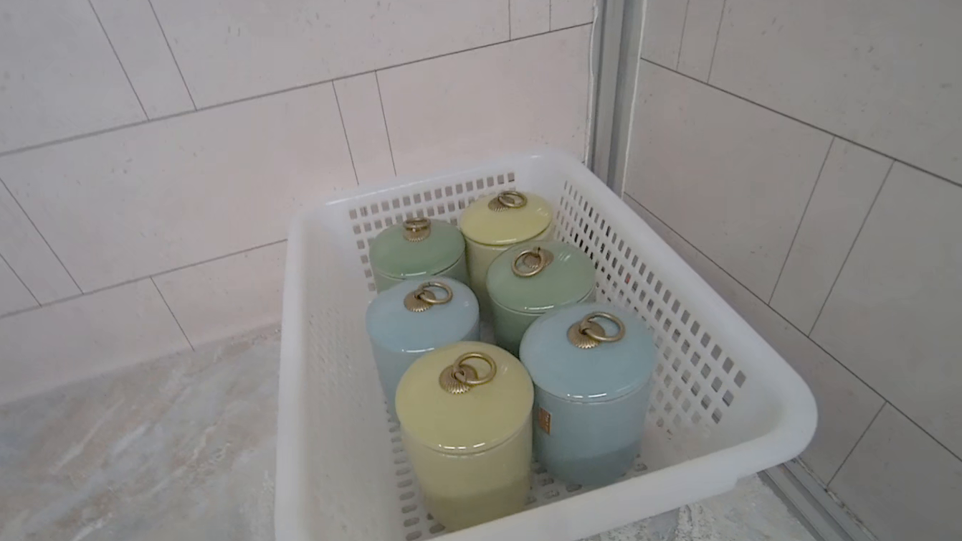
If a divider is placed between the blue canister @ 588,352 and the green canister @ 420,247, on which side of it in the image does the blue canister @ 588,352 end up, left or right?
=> Right
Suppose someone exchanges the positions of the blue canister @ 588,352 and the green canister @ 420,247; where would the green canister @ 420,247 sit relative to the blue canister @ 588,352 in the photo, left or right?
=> Right
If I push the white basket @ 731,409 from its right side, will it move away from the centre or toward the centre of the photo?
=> Toward the centre
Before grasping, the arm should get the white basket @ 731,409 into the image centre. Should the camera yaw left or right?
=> Right
